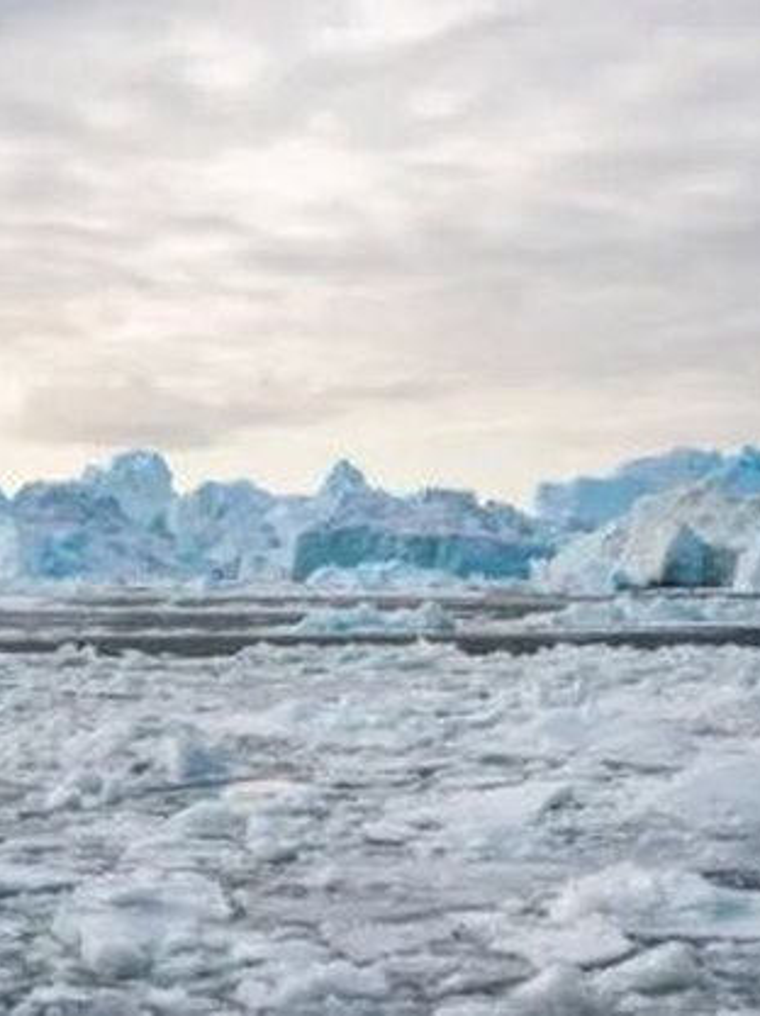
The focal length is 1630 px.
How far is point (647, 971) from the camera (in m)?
4.840
